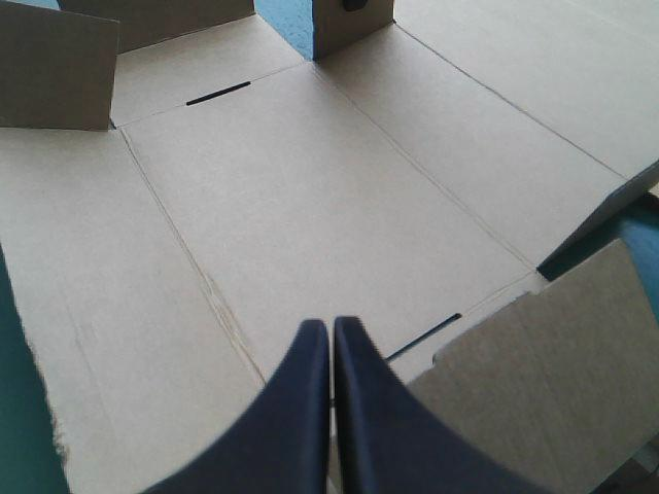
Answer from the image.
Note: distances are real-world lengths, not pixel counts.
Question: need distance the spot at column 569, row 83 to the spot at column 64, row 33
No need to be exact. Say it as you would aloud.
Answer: Forty centimetres

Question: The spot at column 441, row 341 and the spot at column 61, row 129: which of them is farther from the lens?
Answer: The spot at column 61, row 129

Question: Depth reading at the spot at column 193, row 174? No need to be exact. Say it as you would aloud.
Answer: Thirty-eight centimetres

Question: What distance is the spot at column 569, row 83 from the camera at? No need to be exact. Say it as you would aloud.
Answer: Forty-three centimetres

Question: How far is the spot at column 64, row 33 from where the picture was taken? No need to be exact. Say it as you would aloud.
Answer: Thirty-seven centimetres

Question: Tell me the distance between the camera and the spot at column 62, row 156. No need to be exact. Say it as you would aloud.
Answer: Forty centimetres

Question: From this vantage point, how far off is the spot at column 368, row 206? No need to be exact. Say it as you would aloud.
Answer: Thirty-six centimetres

